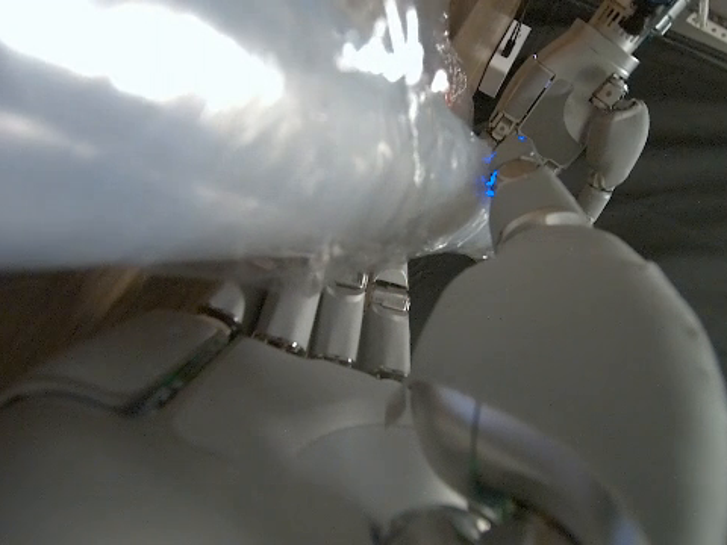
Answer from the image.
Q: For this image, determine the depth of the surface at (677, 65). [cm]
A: Approximately 85.5cm.
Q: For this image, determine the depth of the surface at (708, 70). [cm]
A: Approximately 84.9cm.
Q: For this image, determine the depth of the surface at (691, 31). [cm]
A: Approximately 86.9cm.
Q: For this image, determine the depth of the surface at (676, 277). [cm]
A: Approximately 72.2cm.
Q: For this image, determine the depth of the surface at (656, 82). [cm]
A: Approximately 84.7cm.
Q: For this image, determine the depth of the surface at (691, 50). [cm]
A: Approximately 86.0cm.
